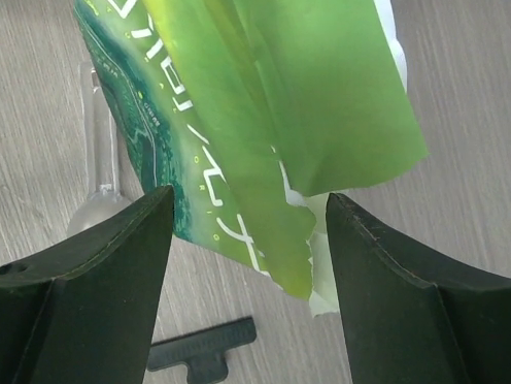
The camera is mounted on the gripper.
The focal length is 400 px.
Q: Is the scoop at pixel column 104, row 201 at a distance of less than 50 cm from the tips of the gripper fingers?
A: Yes.
